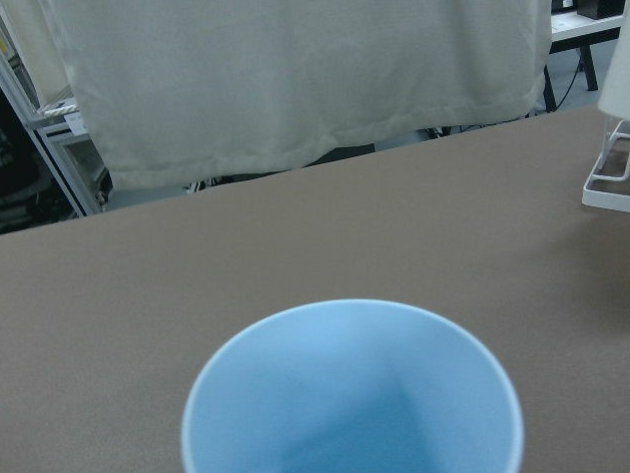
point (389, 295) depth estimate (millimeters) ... 337
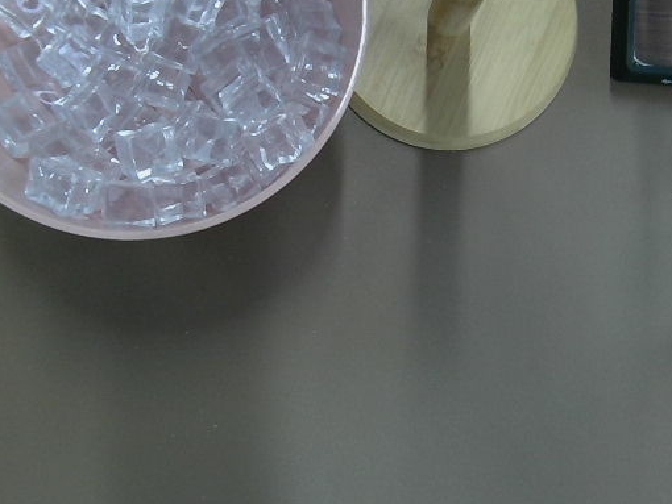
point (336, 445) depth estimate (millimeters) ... 342
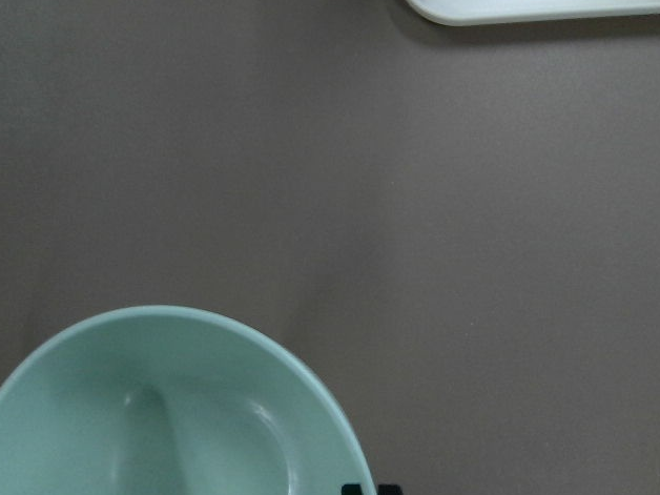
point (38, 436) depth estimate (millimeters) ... 168
